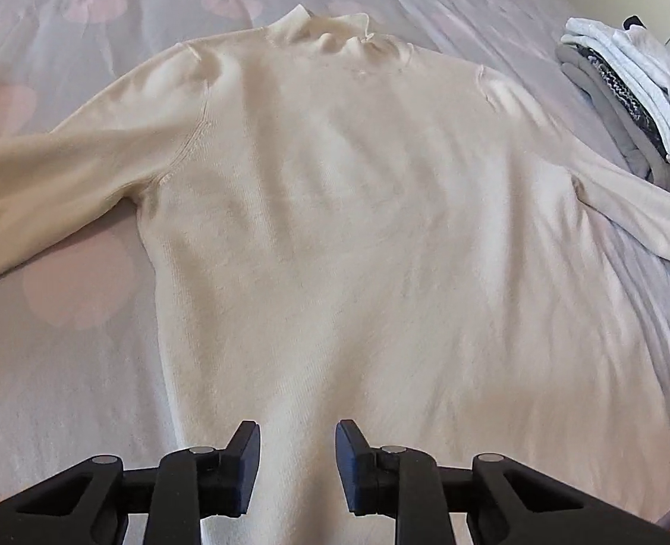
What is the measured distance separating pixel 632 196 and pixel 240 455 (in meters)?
0.532

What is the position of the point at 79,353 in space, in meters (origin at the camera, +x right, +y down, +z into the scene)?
(-0.138, 0.041, 0.208)

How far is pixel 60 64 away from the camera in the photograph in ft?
1.030

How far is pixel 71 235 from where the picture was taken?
24.2 centimetres

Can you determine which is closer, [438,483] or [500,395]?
[438,483]

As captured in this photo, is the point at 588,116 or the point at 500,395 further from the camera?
the point at 588,116

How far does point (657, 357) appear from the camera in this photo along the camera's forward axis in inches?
13.20

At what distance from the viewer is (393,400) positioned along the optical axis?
0.242m

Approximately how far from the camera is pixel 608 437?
27.2 cm

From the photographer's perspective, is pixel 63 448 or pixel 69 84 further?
pixel 69 84

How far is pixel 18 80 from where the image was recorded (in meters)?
0.294

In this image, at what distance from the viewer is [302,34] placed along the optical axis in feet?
1.316

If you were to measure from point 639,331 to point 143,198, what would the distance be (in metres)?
0.418

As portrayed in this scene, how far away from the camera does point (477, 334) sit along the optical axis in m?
0.282

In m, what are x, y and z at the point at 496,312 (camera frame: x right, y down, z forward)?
(0.113, 0.026, 0.296)

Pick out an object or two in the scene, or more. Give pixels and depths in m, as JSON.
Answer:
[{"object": "bed sheet", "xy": [62, 0], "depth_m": 0.371}, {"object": "cream turtleneck sweater", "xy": [347, 215], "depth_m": 0.300}]

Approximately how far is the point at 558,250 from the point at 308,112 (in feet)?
0.789

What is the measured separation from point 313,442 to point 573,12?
1297mm
